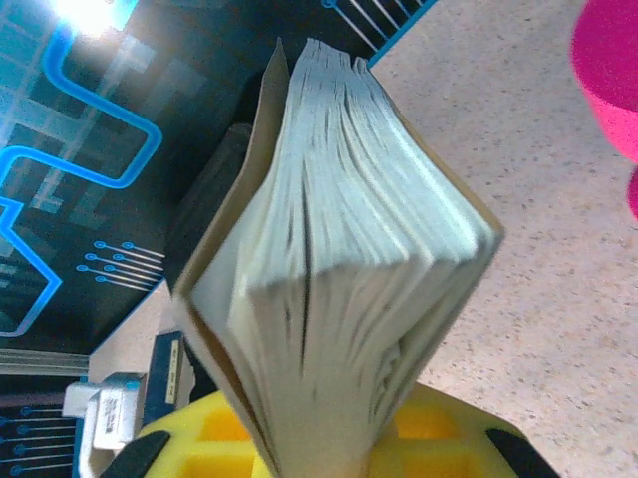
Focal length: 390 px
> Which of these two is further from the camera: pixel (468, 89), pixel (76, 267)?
pixel (76, 267)
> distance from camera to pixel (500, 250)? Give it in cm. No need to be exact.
approximately 32cm
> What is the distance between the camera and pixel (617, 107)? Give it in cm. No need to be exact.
approximately 14cm
